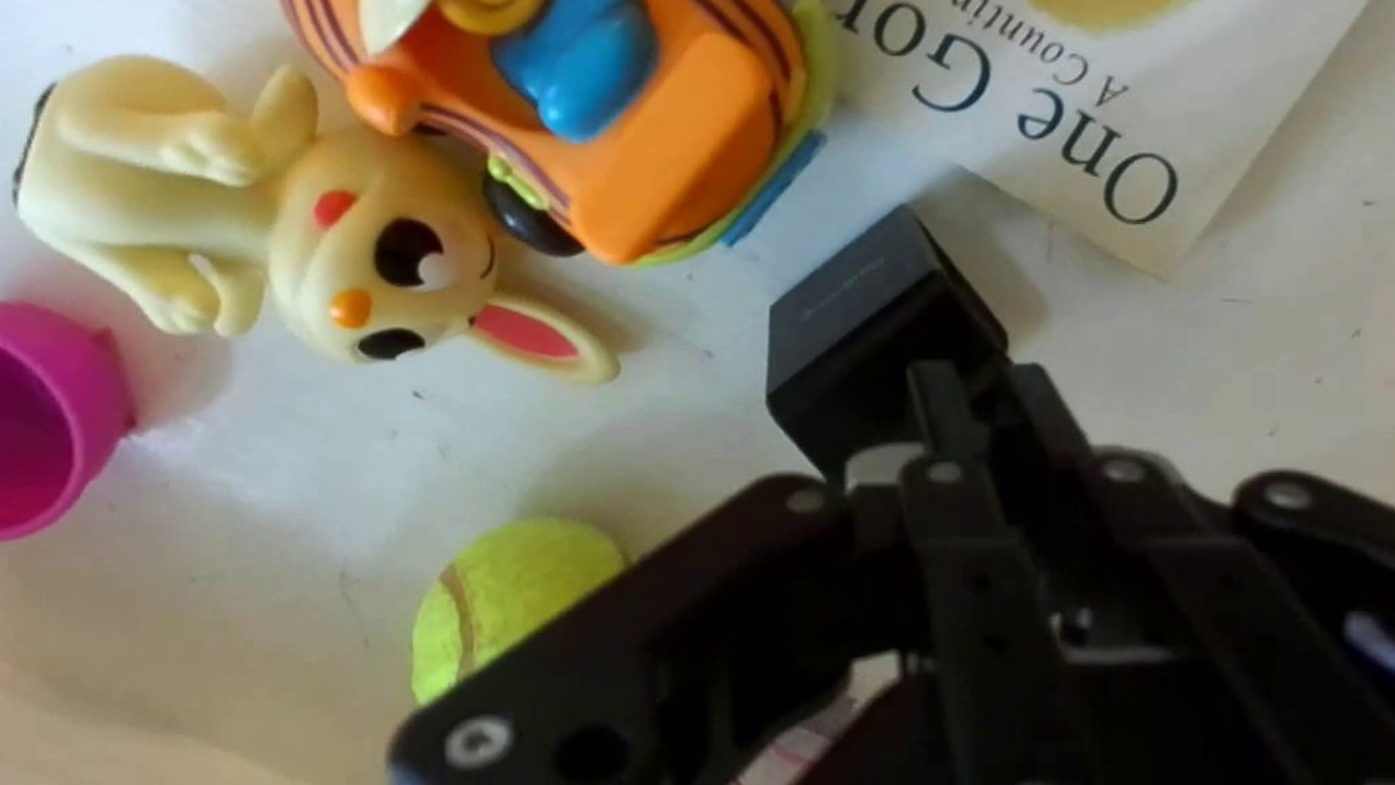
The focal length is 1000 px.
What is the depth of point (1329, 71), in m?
0.25
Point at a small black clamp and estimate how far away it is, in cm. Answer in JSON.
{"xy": [865, 311], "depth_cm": 21.1}
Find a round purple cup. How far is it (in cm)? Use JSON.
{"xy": [98, 378], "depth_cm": 25.0}
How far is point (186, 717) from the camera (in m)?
0.30
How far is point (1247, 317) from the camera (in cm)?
27.0
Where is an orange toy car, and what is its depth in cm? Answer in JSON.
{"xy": [655, 106], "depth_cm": 17.9}
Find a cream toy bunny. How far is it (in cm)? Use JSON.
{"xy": [296, 228], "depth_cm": 21.4}
